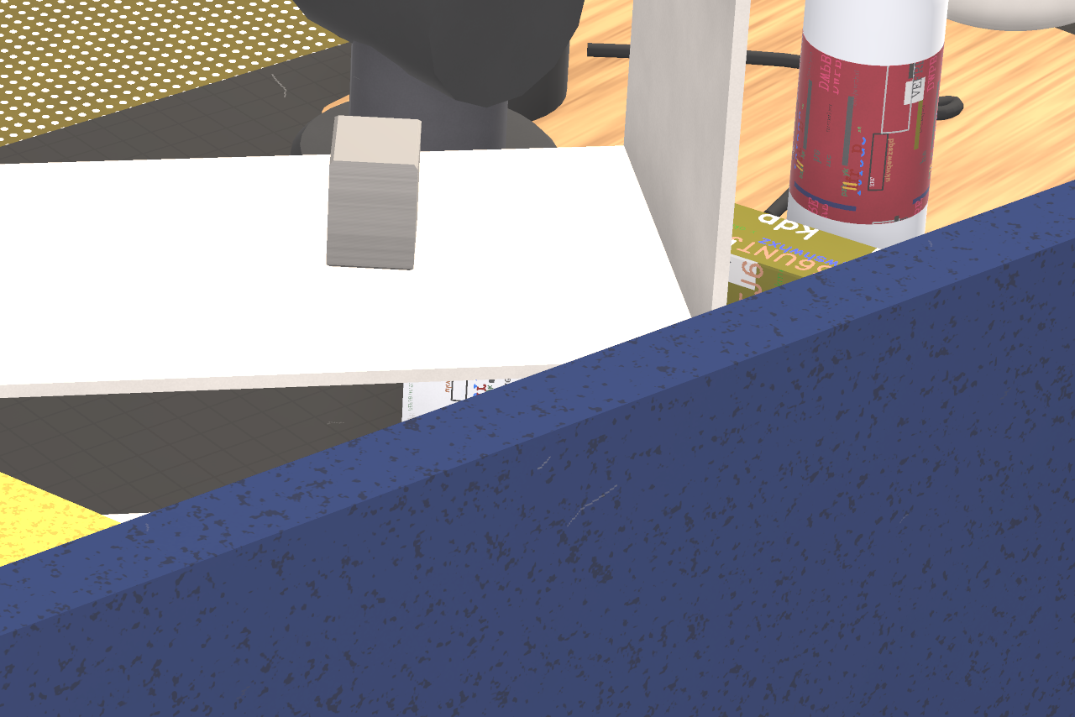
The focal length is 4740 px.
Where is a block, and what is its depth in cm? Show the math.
Location: (373, 192)
Endpoints: (369, 268), (377, 118)
Size in the image = √((377 − 369)² + (268 − 118)²) = 150 px
Physical size ≈ 5.5 cm
Distance from the camera = focal length × physical size / size in the image = 4740 × 5.5 / 150 = 173.8 cm
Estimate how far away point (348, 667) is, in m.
0.94
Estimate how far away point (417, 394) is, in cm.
188.6
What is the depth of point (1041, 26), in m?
2.26
